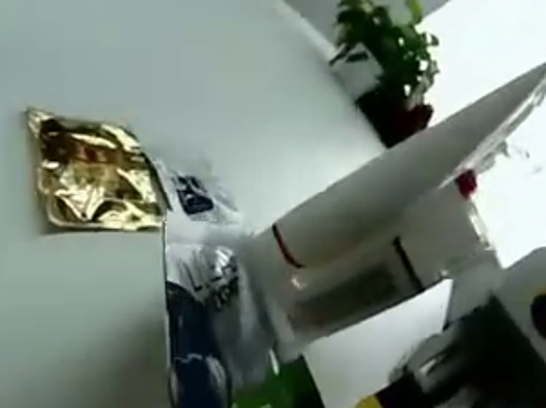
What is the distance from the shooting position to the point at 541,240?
79.56 inches

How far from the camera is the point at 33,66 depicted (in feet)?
0.529

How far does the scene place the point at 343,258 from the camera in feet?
0.598

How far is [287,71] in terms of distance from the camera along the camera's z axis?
585 mm

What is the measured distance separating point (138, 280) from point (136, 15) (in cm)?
25.0

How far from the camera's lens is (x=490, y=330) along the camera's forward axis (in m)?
0.179

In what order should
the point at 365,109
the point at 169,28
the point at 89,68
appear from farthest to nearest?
1. the point at 365,109
2. the point at 169,28
3. the point at 89,68

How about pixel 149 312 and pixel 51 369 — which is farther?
pixel 149 312

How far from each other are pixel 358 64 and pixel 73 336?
1.041 meters

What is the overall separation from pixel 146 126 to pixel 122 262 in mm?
96

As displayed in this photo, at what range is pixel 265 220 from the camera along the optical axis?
0.847ft

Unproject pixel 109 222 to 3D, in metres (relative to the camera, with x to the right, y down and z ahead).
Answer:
(-0.067, 0.007, 0.148)

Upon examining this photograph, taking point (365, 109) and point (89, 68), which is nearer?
point (89, 68)

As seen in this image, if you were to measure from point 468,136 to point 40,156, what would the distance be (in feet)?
0.569

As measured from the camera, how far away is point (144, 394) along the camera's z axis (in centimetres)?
11.9

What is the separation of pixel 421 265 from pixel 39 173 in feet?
0.547

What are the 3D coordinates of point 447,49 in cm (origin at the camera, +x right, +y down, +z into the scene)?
(117.3, -103.6, 222.3)

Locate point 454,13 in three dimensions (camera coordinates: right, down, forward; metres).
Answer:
(1.249, -1.296, 2.155)

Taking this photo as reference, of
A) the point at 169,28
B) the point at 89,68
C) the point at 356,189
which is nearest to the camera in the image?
the point at 356,189

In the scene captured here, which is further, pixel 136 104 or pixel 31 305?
pixel 136 104

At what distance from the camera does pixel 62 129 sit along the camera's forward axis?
0.153 metres

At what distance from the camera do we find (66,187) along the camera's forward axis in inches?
5.43
